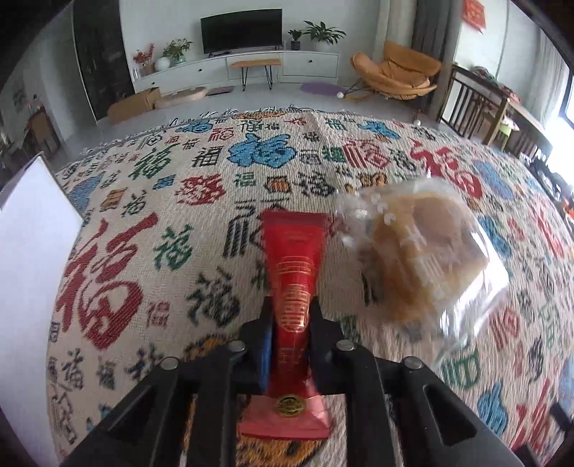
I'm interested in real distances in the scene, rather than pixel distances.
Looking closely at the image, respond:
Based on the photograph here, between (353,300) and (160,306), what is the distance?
0.409 ft

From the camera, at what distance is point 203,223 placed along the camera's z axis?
16.2 centimetres

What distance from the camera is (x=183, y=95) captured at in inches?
66.56

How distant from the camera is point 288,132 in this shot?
0.244 meters

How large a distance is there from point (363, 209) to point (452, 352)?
11.6cm

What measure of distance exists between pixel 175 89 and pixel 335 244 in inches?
107.44

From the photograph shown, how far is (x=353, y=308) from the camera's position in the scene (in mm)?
128

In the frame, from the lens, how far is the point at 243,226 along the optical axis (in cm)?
16.2

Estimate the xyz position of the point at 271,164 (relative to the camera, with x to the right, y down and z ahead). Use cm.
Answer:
(-1.9, -8.1, 20.5)

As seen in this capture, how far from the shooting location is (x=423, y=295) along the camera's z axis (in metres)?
0.086

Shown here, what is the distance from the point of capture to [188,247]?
5.92 inches

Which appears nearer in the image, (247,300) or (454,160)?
(247,300)

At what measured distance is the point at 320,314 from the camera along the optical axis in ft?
0.321

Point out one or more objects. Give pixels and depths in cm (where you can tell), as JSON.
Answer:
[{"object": "patterned cloth", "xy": [179, 223], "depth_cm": 16.3}, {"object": "TV cabinet", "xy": [254, 72], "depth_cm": 173.8}, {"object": "dark wooden table", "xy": [484, 104]}, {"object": "long red snack packet", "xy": [292, 273], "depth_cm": 10.4}, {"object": "orange chair", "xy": [395, 75], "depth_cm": 126.9}]

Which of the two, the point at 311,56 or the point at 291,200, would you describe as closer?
the point at 291,200

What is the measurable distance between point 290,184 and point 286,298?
120 millimetres

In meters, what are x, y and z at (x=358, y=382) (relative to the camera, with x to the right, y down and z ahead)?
(0.021, 0.042, 0.058)

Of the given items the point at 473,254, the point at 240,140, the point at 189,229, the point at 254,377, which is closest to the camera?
the point at 254,377
